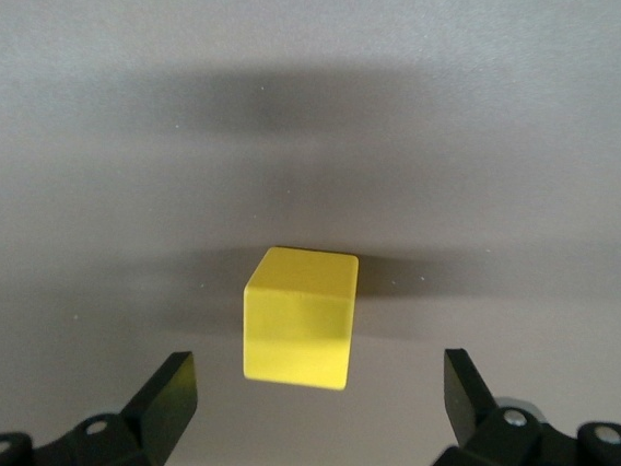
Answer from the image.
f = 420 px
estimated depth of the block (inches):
8
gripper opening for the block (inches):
2
